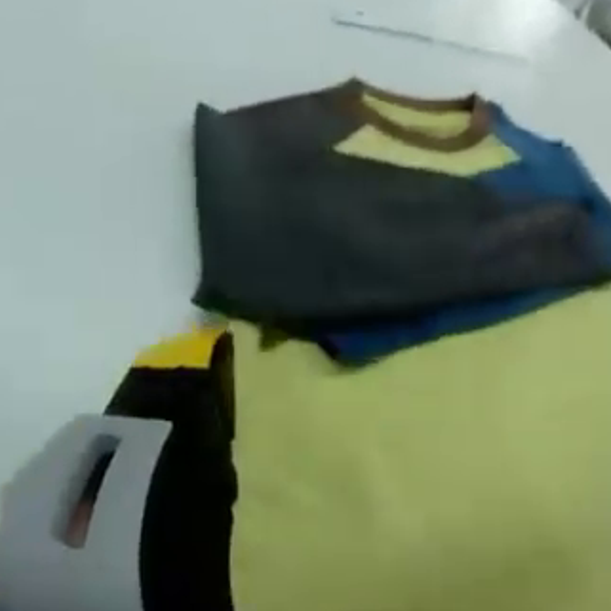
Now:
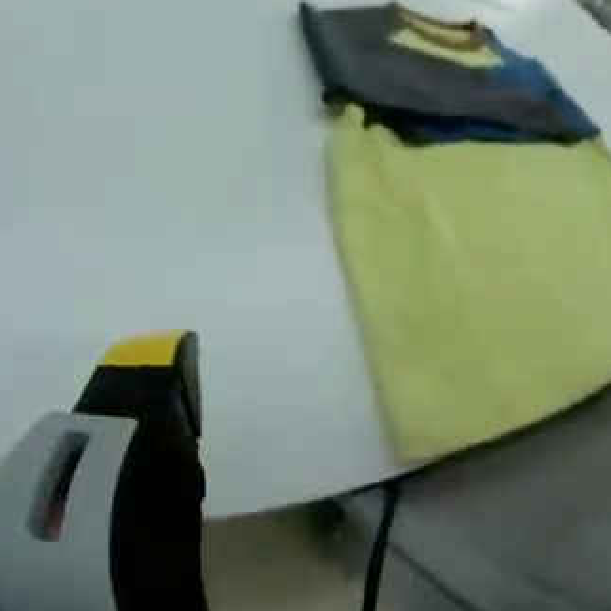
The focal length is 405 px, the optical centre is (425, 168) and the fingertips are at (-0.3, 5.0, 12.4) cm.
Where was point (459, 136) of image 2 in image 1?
[429, 333]
